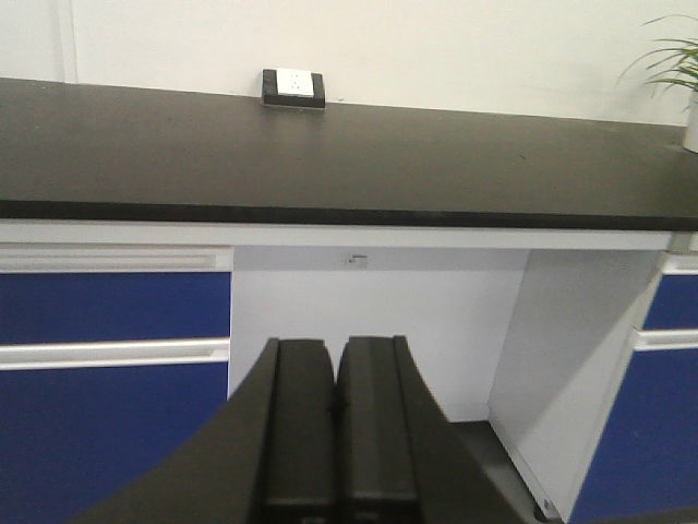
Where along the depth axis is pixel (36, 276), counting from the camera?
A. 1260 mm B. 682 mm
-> B. 682 mm
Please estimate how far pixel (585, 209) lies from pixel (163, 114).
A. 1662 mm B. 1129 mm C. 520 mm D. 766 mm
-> D. 766 mm
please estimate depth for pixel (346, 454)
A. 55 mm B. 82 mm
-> B. 82 mm
